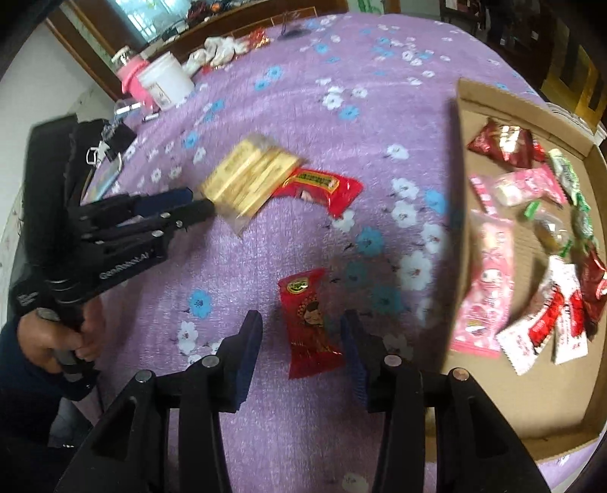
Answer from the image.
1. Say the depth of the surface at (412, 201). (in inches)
about 6.0 in
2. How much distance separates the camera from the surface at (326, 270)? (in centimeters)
about 15.3 cm
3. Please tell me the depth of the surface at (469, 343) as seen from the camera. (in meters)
about 0.104 m
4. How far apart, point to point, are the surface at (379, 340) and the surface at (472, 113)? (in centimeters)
about 24.5 cm
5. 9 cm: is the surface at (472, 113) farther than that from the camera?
yes
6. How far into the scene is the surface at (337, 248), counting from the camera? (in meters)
about 0.157 m
